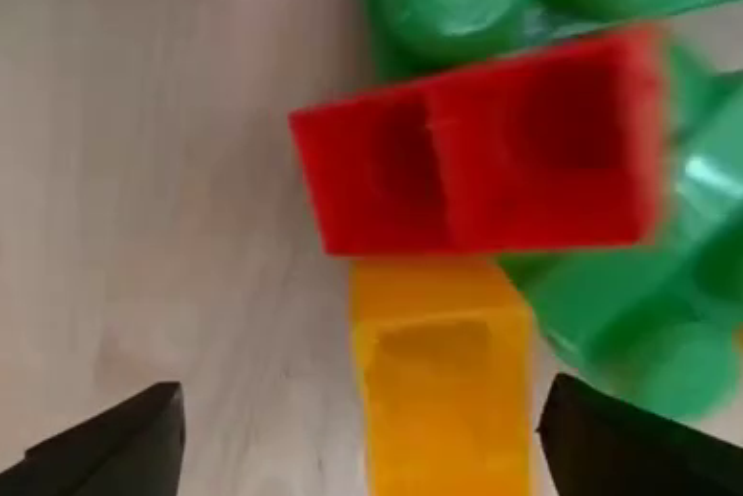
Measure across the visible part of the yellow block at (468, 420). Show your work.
True size ~ 2.8 cm
Opposite edges: (366, 426), (529, 418)
Apparent size = sqrt((529 - 366)**2 + (426 - 418)**2) = 163 px
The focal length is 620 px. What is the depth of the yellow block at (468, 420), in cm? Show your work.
Depth = focal length * true size / apparent size = 620 * 2.8 / 163 = 10.7 cm
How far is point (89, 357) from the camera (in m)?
0.172
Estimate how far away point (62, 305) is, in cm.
16.7
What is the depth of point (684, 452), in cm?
7.8
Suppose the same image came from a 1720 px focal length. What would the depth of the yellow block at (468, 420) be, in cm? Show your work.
Depth = focal length * true size / apparent size = 1720 * 2.8 / 163 = 29.5 cm
